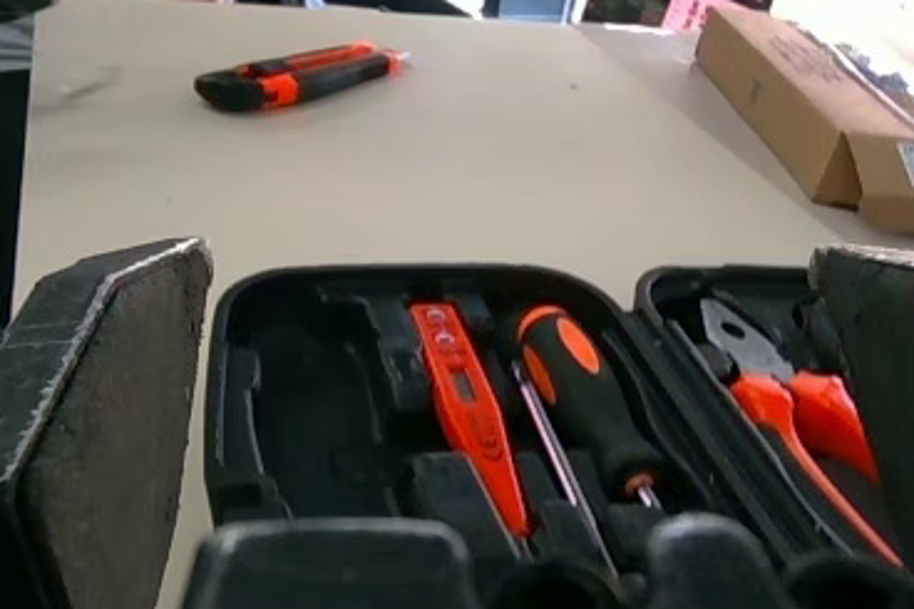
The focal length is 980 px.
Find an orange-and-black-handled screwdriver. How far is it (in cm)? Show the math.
Position in the image: (565, 361)
Endpoints: (560, 429), (622, 392)
Apparent size = sqrt((622 - 560)^2 + (429 - 392)^2) = 72 px
Actual size: about 2.3 cm
Distance from the camera = focal length * actual size / apparent size = 980 * 2.3 / 72 = 31.3 cm
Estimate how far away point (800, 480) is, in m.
0.273
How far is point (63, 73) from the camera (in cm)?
54.0
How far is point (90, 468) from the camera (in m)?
0.066
